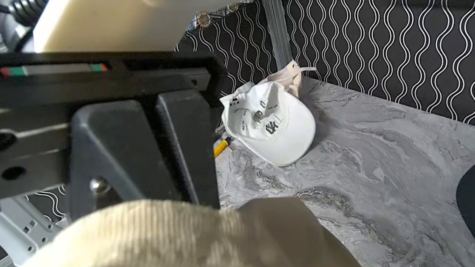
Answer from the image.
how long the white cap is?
24.0 cm
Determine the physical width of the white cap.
17.0 cm
